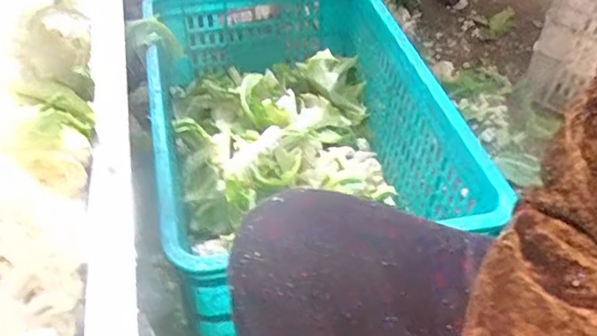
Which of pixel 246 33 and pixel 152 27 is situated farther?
pixel 246 33

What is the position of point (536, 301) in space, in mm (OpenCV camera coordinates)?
(127, 72, 319)

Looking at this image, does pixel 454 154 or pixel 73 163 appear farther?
pixel 454 154

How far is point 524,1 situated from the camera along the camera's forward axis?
1.339m

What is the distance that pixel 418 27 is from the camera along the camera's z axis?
1.250m

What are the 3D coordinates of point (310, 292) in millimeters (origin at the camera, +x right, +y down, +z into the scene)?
(6, 77, 350)

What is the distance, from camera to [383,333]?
1.157ft

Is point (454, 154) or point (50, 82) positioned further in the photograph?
point (454, 154)

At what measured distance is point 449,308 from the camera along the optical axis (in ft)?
1.167

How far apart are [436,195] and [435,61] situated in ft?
1.760

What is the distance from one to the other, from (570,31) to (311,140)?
50.0cm

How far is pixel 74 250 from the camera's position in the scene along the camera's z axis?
1.208 ft

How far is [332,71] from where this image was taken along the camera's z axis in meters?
0.923

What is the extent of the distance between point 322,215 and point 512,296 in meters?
0.119

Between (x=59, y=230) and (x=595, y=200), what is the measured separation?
32.3 centimetres

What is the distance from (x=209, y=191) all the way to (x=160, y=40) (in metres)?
0.230

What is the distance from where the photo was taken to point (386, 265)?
358 mm

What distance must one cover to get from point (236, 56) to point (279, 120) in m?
0.192

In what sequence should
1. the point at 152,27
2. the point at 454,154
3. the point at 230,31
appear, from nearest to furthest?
the point at 454,154, the point at 152,27, the point at 230,31

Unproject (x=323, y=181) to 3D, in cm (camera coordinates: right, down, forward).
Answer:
(3.4, 1.8, 82.2)

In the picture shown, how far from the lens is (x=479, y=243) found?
39.4 centimetres

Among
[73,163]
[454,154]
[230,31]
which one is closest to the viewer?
[73,163]

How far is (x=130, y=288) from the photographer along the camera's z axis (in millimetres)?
369
